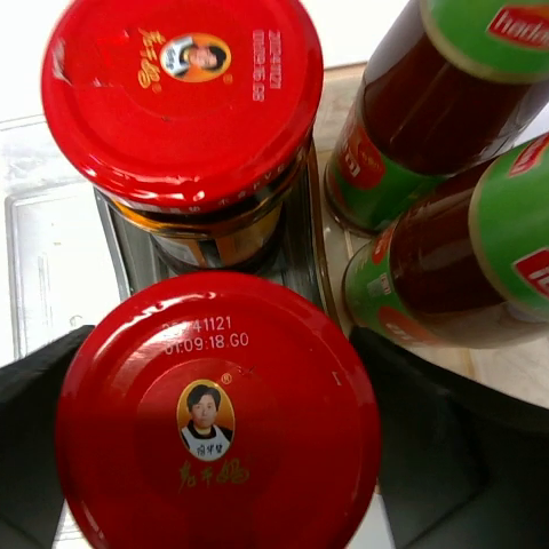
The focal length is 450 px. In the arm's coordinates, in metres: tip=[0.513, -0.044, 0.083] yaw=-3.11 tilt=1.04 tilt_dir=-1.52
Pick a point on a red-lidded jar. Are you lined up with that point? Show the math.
Red-lidded jar: at (219, 411)
Where the gripper would land, going straight down: (221, 335)
Gap right in the image ≈ 0.002 m
Gap up in the image ≈ -0.017 m
Image right, in the arm's axes = (cos(yaw), sin(yaw)) = (cos(-3.11), sin(-3.11)) = (-1.000, -0.032)
Image up, in the arm's axes = (-sin(yaw), cos(yaw)) = (0.032, -1.000)
Move = gap right × image right + gap up × image up = 0.002 × (-1.000, -0.032) + (-0.017) × (0.032, -1.000) = (-0.003, 0.017) m
Target = tip + move = (0.513, -0.044) + (-0.003, 0.017) = (0.510, -0.027) m
Distance to move = √((-0.003)² + 0.017²) = 0.017 m
Lined up (within 0.02 m)? 0.017 < 0.02, so yes
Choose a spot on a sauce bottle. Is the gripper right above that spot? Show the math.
Sauce bottle: at (462, 71)
Where the gripper would land, going straight down: (221, 335)
Gap right in the image ≈ 0.061 m
Gap up in the image ≈ 0.059 m
Image right, in the arm's axes = (cos(yaw), sin(yaw)) = (cos(-3.11), sin(-3.11)) = (-1.000, -0.032)
Image up, in the arm's axes = (-sin(yaw), cos(yaw)) = (0.032, -1.000)
Move = gap right × image right + gap up × image up = 0.061 × (-1.000, -0.032) + 0.059 × (0.032, -1.000) = (-0.059, -0.061) m
Target = tip + move = (0.513, -0.044) + (-0.059, -0.061) = (0.454, -0.105) m
Distance to move = √((-0.059)² + (-0.061)²) = 0.085 m
Lined up (within 0.02 m)? 0.085 ≥ 0.02, so no
